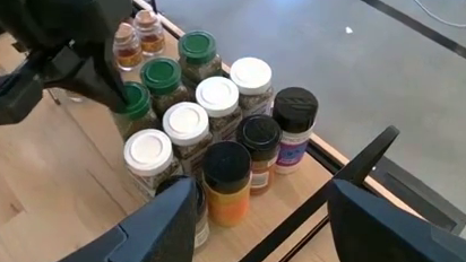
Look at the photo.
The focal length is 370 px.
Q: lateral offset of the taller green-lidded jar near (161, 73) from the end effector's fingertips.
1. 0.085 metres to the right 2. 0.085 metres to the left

2.

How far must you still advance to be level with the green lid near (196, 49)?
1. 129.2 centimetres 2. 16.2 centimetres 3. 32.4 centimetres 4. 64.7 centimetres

3.

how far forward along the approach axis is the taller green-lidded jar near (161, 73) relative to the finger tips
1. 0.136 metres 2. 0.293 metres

2.

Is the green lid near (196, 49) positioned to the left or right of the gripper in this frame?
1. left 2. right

1.

